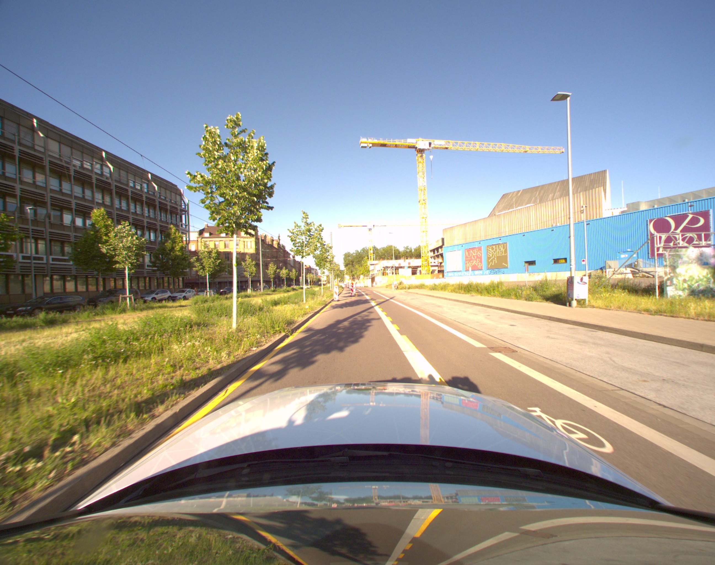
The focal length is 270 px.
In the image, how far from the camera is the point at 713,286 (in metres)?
10.8

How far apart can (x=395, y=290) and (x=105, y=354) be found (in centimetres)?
3762

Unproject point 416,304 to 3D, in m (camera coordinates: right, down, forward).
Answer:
(3.51, 1.52, 17.41)

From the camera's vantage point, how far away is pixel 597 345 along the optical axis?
5819 millimetres

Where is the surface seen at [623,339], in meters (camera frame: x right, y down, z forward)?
(5.97, 1.33, 6.13)

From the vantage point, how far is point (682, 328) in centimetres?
622

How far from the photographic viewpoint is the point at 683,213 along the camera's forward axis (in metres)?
28.2

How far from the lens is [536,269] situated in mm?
41981

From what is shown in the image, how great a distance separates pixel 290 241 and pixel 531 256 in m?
40.3

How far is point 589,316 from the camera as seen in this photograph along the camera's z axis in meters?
8.43

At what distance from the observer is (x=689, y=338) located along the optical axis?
5408mm

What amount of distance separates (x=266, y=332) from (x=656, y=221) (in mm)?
42770

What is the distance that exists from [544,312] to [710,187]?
1573 inches

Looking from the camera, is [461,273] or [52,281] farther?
[461,273]

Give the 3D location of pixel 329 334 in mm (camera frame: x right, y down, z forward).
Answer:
(-967, 1545, 7768)

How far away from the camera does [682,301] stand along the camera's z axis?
9140 mm

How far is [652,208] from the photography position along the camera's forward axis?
30206mm

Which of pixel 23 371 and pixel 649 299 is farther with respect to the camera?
pixel 649 299

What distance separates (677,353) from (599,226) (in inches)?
1554

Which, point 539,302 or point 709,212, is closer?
point 539,302

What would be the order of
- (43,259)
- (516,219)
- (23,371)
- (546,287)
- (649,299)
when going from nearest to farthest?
(23,371), (649,299), (546,287), (43,259), (516,219)

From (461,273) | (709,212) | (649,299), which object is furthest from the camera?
(461,273)

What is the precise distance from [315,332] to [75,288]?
43.3 meters
